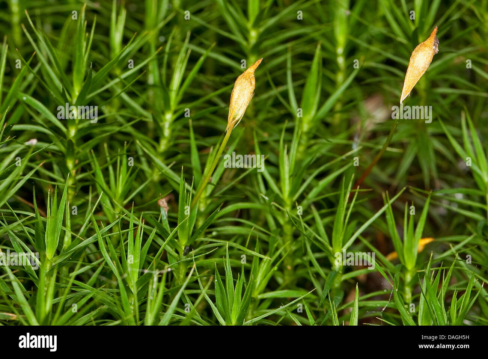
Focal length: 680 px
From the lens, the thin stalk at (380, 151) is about 7 centimeters away.
